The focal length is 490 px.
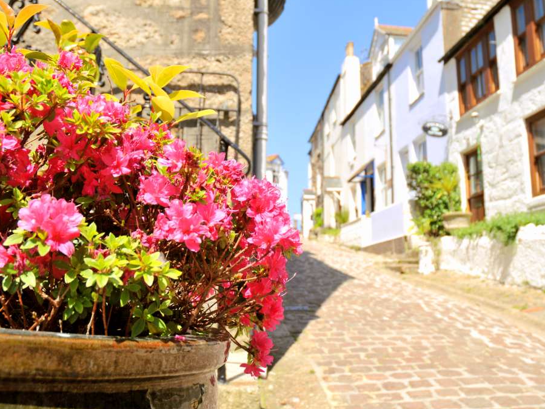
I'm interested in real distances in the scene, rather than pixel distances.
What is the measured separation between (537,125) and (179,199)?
11079 millimetres

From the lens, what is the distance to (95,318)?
3.72ft

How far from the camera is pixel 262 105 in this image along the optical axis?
5.04 m

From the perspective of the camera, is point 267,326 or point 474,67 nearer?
point 267,326

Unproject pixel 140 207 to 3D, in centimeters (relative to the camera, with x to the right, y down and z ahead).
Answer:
(-32, 1, 122)

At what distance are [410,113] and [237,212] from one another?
53.7 ft

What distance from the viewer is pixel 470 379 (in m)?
4.62

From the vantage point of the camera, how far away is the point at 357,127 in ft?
77.4

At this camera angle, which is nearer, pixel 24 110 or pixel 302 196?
pixel 24 110

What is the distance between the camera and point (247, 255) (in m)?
1.30

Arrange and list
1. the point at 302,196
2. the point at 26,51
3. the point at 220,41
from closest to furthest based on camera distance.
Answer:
1. the point at 26,51
2. the point at 220,41
3. the point at 302,196

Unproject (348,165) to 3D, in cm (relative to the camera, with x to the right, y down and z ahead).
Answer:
(398, -203, 2514)

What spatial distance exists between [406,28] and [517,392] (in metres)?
21.0

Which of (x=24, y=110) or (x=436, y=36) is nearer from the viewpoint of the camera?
(x=24, y=110)

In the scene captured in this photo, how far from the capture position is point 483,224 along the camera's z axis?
10406 millimetres

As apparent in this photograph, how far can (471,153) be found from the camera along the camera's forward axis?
511 inches

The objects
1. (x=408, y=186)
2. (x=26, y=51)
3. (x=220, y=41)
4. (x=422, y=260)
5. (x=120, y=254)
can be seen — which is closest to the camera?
(x=120, y=254)

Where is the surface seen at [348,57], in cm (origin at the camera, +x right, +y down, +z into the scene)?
(433, -835, 2743)

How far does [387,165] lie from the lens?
18.7m

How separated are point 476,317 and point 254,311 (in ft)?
22.5

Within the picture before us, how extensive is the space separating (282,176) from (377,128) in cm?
2363

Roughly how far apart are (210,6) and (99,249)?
12.3ft

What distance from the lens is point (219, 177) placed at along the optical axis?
1295 millimetres
